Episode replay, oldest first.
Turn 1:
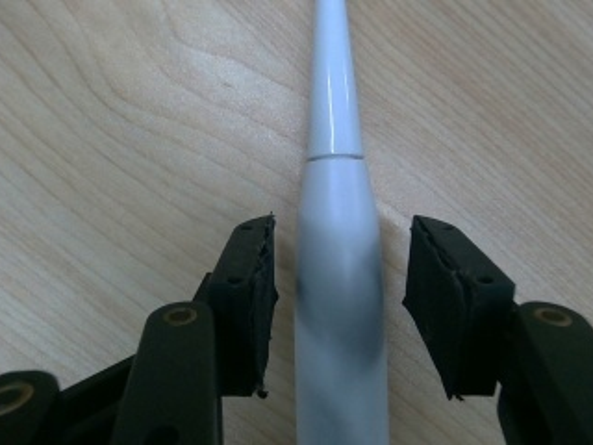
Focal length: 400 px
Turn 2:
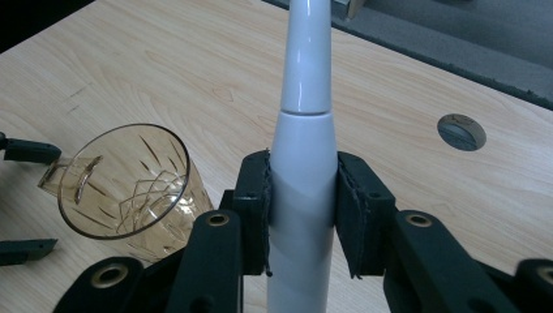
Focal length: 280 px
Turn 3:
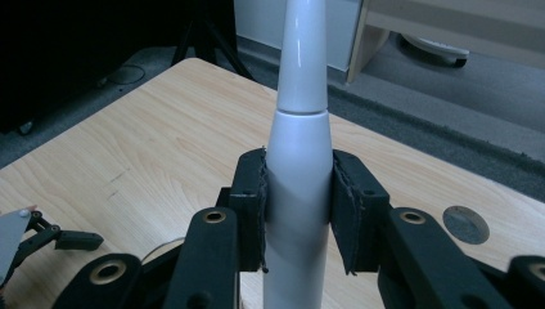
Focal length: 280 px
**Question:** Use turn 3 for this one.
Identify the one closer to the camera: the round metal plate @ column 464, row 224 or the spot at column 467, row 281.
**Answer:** the spot at column 467, row 281

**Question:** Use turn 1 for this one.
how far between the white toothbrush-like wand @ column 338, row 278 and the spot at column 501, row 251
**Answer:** 6.4 cm

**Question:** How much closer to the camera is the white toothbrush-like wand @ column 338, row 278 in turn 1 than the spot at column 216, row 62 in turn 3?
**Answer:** 148.5 cm

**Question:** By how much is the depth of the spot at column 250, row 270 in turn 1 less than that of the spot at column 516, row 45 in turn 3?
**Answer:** 93.6 cm

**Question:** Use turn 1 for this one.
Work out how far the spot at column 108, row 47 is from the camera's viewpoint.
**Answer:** 12.2 cm

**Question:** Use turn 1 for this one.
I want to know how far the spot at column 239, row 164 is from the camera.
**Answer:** 12.2 cm

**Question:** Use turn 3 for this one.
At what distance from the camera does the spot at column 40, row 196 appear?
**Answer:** 36.3 cm

